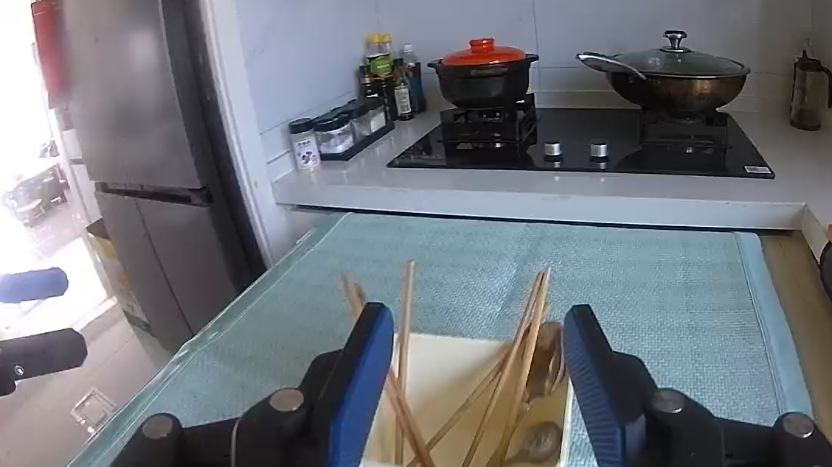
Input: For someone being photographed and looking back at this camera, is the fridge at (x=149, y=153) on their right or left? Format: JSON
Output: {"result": "right"}
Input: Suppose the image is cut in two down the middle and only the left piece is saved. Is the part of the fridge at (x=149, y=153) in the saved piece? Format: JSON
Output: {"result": "yes"}
